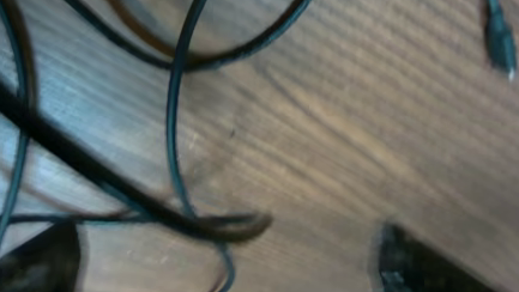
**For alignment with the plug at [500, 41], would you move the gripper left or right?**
right

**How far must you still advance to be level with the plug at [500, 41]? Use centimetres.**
11.9 cm

